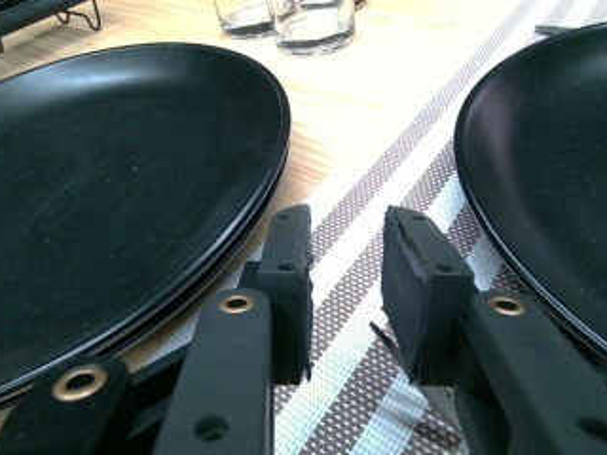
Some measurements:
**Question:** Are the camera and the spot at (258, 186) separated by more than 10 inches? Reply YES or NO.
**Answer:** NO

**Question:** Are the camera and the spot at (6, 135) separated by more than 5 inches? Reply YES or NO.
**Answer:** YES

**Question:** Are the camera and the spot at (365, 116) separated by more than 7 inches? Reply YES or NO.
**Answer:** YES

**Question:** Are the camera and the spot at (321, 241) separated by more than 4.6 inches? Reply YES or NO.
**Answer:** YES

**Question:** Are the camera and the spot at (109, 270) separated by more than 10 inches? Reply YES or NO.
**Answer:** NO

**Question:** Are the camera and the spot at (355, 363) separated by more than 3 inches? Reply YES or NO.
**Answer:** YES

